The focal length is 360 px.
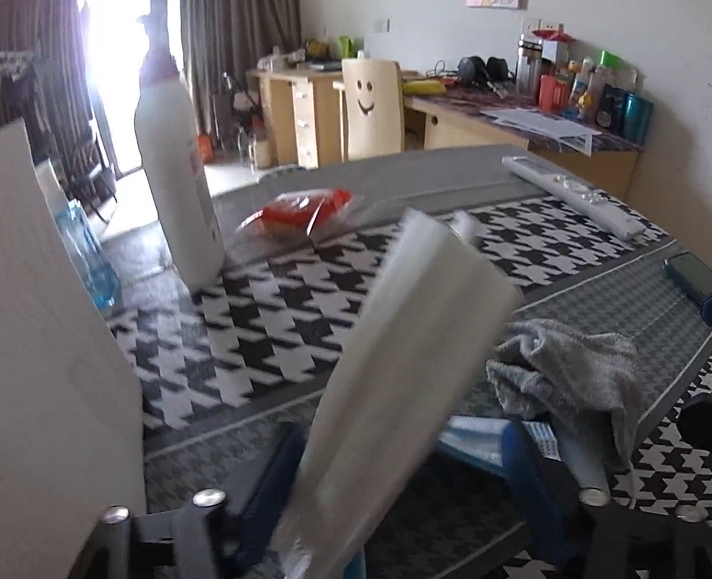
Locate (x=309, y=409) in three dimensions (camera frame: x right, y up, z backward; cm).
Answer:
(-2.4, -5.8, -16.6)

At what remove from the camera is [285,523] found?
8.4 cm

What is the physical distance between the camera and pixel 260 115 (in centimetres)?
261.1

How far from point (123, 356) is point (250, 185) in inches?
10.58

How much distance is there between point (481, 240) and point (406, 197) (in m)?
0.096

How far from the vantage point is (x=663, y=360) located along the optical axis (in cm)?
16.9

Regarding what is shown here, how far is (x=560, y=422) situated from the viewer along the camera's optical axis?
13.3cm

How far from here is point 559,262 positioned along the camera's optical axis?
25.3 centimetres

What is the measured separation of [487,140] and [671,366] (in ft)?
2.018

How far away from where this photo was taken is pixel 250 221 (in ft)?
0.965

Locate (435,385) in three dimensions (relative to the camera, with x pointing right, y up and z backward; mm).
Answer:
(19, -23, -81)

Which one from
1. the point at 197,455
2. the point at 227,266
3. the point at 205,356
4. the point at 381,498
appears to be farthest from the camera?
the point at 227,266

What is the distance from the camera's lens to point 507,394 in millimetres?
152

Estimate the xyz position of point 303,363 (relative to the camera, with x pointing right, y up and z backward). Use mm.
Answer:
(-29, -39, -189)

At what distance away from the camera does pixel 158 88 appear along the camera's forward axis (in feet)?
0.549

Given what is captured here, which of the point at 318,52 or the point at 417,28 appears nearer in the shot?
the point at 417,28

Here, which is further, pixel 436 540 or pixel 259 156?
pixel 259 156

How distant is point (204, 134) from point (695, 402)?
3.592 meters

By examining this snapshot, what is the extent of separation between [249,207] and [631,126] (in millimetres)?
1026

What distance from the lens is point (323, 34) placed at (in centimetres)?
241.3

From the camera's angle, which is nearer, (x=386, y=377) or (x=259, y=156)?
(x=386, y=377)

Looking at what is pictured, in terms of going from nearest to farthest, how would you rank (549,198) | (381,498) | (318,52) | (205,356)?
(381,498) < (205,356) < (549,198) < (318,52)

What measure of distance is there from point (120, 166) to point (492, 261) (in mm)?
3913
